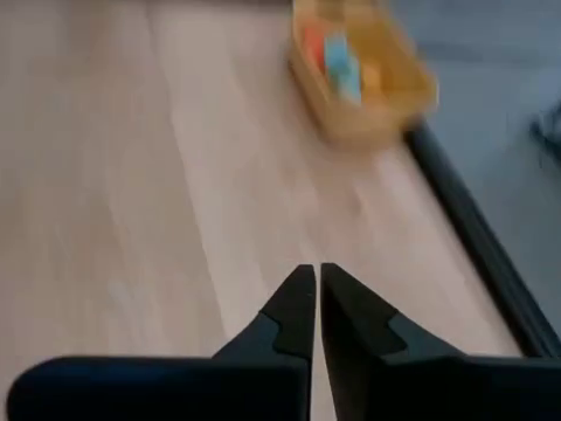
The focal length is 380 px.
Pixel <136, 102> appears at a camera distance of 42 cm.
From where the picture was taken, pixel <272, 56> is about 53 cm away.
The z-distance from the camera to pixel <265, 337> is 6 cm.
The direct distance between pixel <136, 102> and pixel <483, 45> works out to 296 cm.
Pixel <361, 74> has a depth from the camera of 52 cm.
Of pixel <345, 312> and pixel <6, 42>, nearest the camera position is pixel <345, 312>.
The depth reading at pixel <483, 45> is 268 cm.
